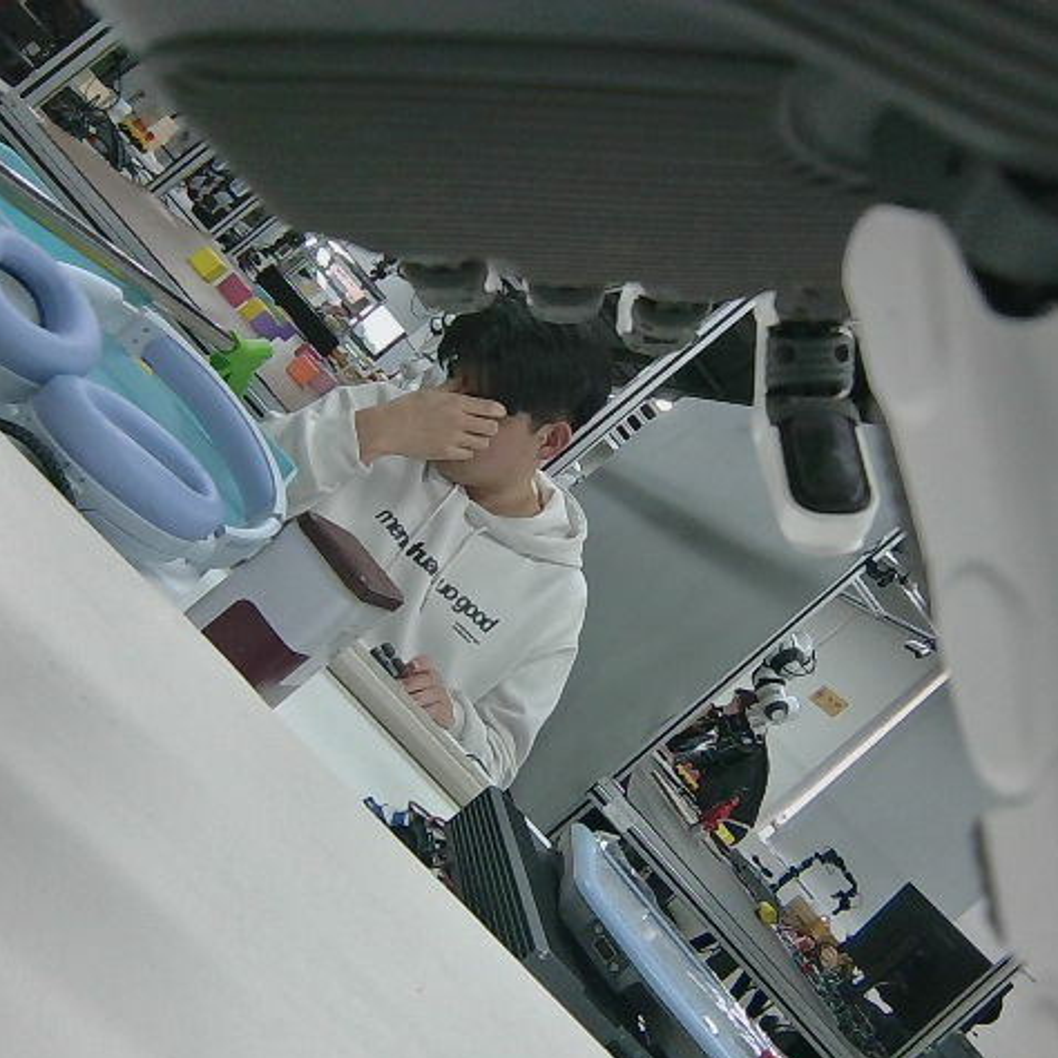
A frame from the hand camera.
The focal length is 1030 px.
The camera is 138 mm above the tabletop.
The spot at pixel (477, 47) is 156 mm above the tabletop.
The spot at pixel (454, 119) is 153 mm above the tabletop.
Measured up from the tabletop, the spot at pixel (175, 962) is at 0 mm.
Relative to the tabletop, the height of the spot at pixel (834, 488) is 175 mm.
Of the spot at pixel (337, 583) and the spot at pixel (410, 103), the spot at pixel (337, 583) is lower.
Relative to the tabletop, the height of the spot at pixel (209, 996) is 0 mm.
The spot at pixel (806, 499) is 171 mm above the tabletop.
